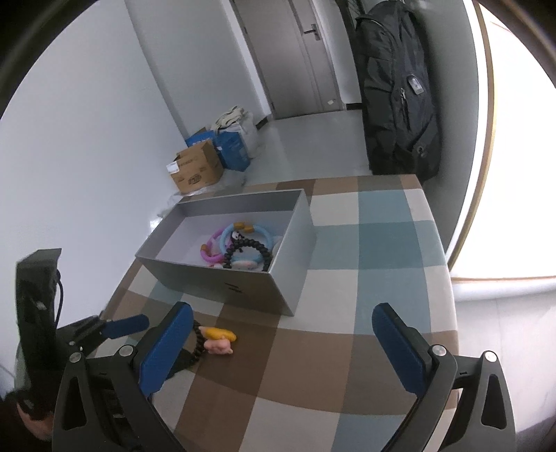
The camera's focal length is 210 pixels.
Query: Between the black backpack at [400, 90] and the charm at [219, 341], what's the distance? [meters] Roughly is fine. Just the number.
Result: 0.45
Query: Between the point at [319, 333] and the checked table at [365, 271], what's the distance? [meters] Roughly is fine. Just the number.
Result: 0.07
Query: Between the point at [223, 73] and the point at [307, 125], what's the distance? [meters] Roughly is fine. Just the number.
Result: 0.97
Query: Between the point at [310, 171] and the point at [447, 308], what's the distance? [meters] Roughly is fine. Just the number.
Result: 1.17
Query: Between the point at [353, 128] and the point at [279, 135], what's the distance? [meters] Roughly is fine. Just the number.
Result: 0.69
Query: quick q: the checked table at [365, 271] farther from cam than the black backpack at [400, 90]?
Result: no
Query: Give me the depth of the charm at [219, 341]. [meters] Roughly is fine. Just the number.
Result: 0.16
